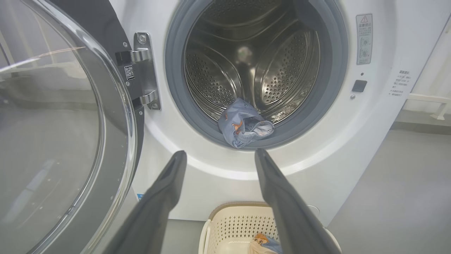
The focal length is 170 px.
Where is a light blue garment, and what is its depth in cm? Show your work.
Pixel: (245, 128)
Endpoints: (224, 111), (258, 140)
Apparent span = sqrt((258 - 224)^2 + (140 - 111)^2) = 45 px
Physical span ≈ 10.5 cm
Distance from the camera = focal length * physical span / apparent span = 170 * 10.5 / 45 = 39.7 cm
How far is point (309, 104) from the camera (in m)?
0.376
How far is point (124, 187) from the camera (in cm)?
21.6
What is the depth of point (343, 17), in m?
0.272
